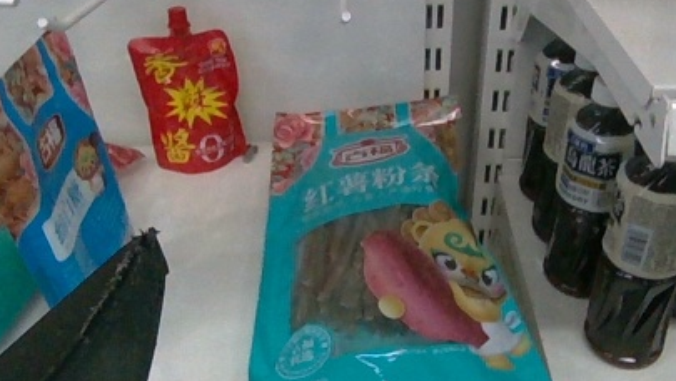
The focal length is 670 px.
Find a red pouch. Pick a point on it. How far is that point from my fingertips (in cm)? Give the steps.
Where the fingertips would meet: pixel (432, 261), depth ≈ 10.0 cm
Red pouch: pixel (184, 69), depth ≈ 65.2 cm
Ahead = object depth - fingertip depth = 65.2 - 10.0 = 55.2 cm
Right of the fingertips ≈ -19.2 cm
Down from the fingertips ≈ -6.2 cm
Straight-line distance = √(ahead² + right² + down²) = √(55.2² + (-19.2)² + (-6.2)²) = 58.8 cm
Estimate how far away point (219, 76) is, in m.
0.667
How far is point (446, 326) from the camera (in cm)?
46.4
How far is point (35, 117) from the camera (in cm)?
43.3
